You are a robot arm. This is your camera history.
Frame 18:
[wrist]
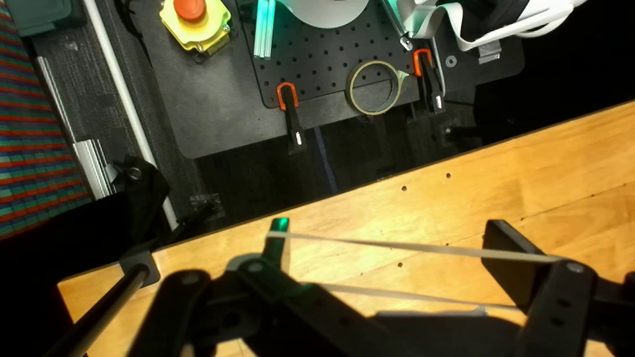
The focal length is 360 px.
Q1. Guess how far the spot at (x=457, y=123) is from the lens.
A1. It's roughly 157.5cm from the lens.

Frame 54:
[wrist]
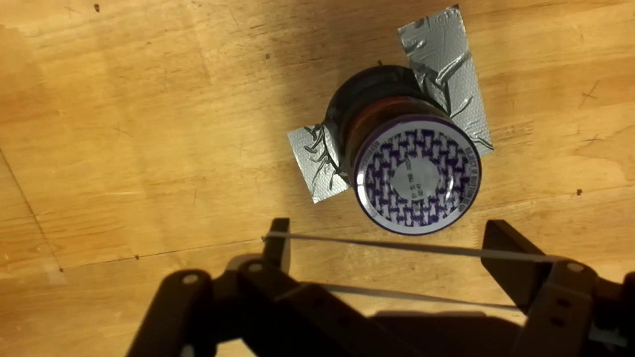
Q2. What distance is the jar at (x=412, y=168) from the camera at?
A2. I'd say 19.0cm.

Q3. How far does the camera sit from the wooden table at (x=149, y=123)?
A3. I'd say 32.6cm.

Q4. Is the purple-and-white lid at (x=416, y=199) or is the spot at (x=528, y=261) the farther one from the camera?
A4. My answer is the purple-and-white lid at (x=416, y=199).

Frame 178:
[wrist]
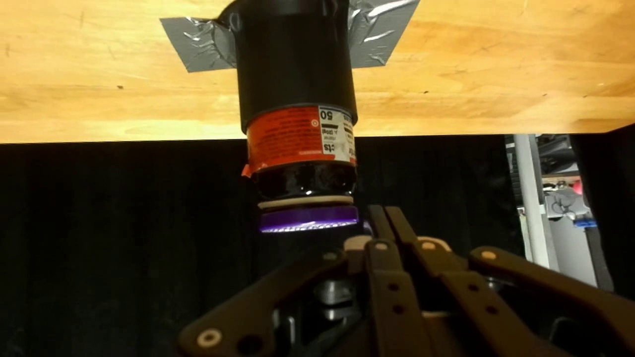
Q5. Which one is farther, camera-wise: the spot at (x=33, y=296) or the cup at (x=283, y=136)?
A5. It would be the spot at (x=33, y=296).

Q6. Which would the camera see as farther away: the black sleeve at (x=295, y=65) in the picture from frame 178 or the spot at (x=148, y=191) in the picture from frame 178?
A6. The farther one is the spot at (x=148, y=191) in the picture from frame 178.

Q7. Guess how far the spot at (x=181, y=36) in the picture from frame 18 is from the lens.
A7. Around 51.1cm.

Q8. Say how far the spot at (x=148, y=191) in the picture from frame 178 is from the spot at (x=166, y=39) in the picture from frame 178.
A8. Straight line: 45.5cm.

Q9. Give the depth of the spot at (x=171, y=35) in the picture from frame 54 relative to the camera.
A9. The spot at (x=171, y=35) in the picture from frame 54 sits about 30.0cm away.

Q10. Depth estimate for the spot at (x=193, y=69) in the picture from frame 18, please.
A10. I'd estimate 56.6cm.

